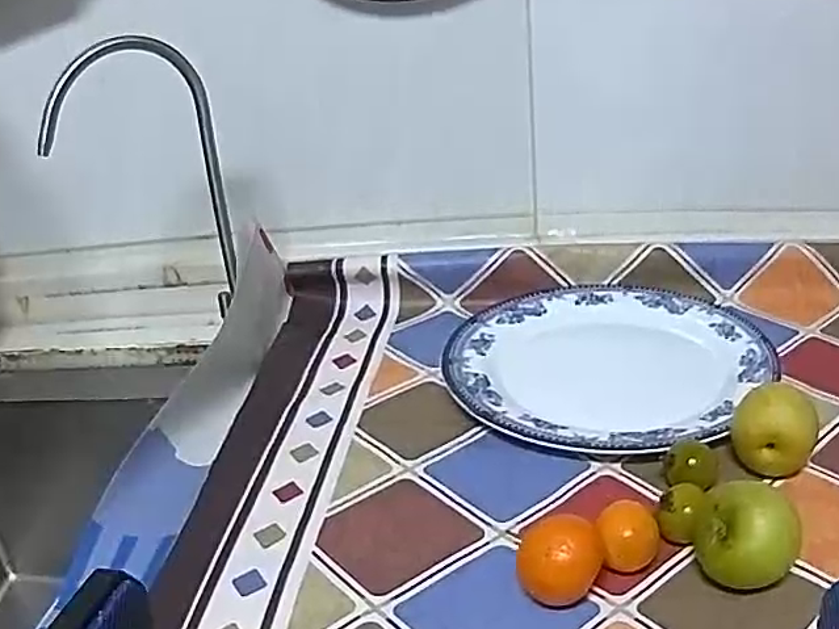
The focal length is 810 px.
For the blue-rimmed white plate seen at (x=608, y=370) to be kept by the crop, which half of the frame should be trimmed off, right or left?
left
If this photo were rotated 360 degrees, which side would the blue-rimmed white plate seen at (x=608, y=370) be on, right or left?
right
